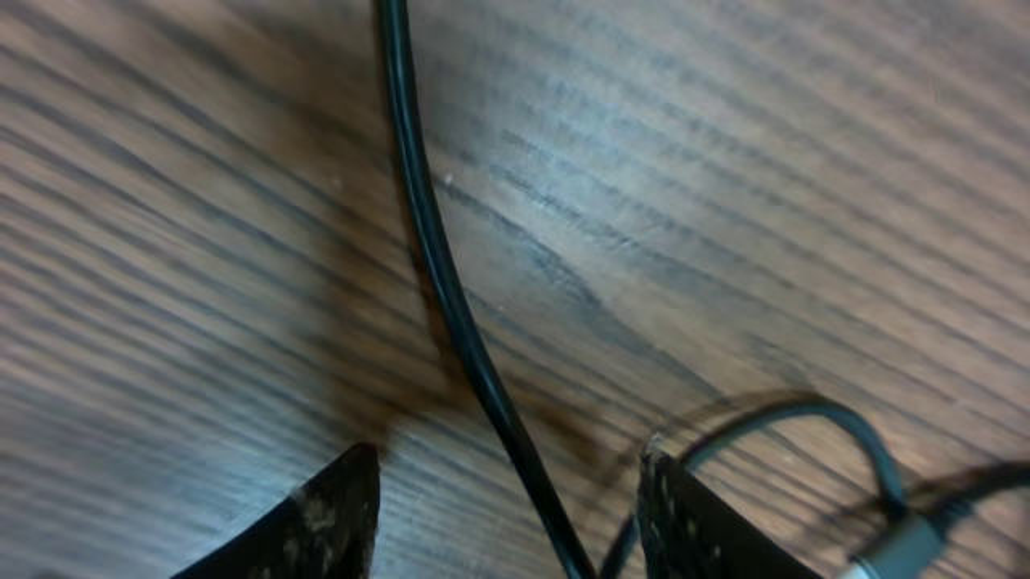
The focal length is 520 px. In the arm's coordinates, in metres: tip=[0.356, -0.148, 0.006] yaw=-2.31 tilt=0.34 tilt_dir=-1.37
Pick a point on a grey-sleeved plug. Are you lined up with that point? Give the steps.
Grey-sleeved plug: at (903, 552)
Where the gripper would land: (500, 446)
Offset right in the image ≈ 0.102 m
Offset up in the image ≈ -0.036 m
Image right, in the arm's axes = (cos(yaw), sin(yaw)) = (cos(-2.31), sin(-2.31)) = (-0.674, -0.739)
Image up, in the arm's axes = (-sin(yaw), cos(yaw)) = (0.739, -0.674)
Move = offset right × image right + offset up × image up = 0.102 × (-0.674, -0.739) + (-0.036) × (0.739, -0.674) = (-0.095, -0.051) m
Target = tip + move = (0.356, -0.148) + (-0.095, -0.051) = (0.261, -0.199) m
Distance to move = √((-0.095)² + (-0.051)²) = 0.108 m
Lined up (within 0.02 m)? 0.108 ≥ 0.02, so no
